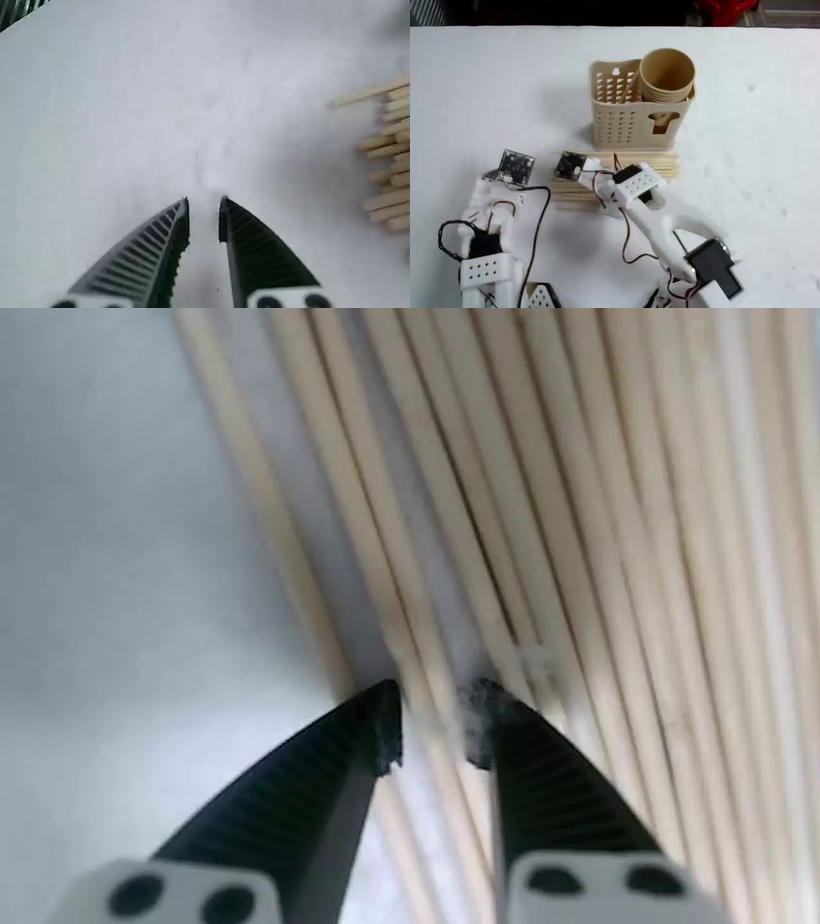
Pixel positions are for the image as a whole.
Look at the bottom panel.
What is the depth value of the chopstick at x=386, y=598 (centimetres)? 13cm
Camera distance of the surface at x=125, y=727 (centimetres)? 13cm
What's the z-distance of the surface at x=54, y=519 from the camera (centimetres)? 11cm
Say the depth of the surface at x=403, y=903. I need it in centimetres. 15cm
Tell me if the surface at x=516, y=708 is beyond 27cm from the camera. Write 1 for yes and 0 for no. 0
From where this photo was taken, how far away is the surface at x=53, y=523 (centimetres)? 11cm
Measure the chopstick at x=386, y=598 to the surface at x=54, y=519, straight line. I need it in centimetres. 7cm
